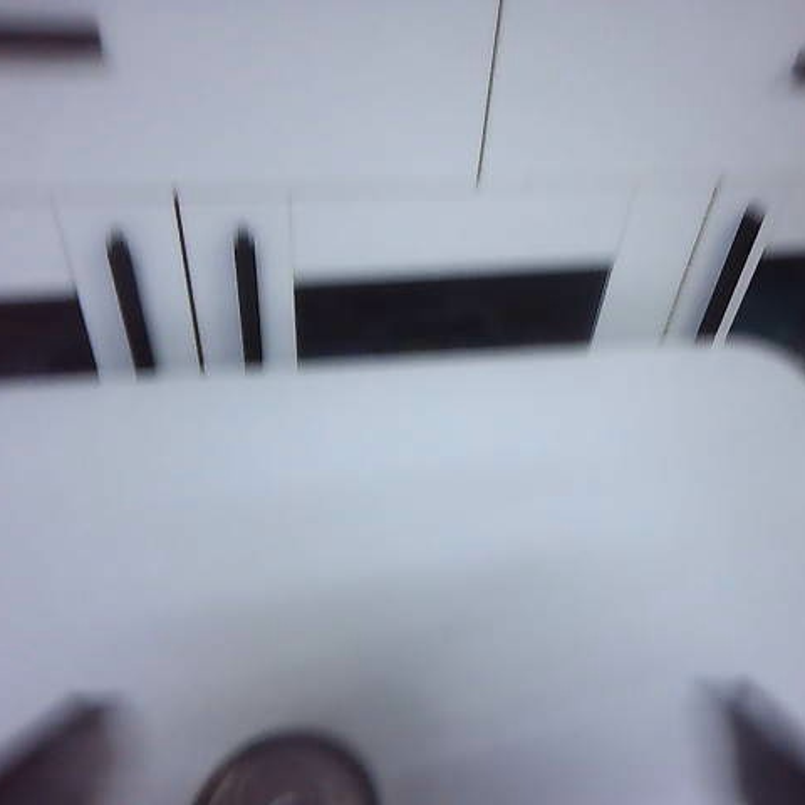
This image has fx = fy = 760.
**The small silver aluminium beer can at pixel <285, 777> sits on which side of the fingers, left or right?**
Left.

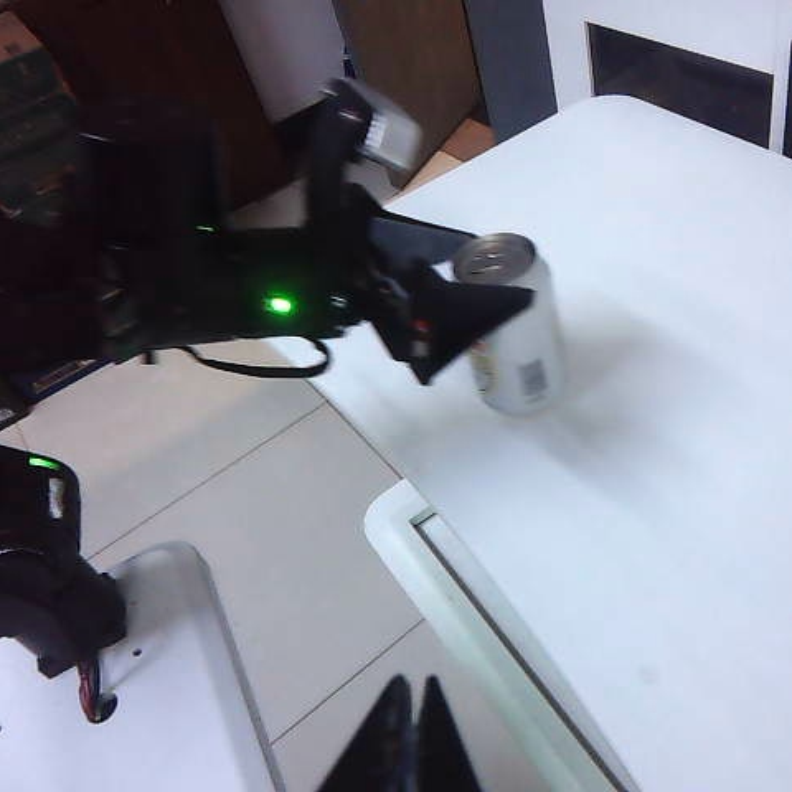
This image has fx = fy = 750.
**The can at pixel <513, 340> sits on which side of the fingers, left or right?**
Right.

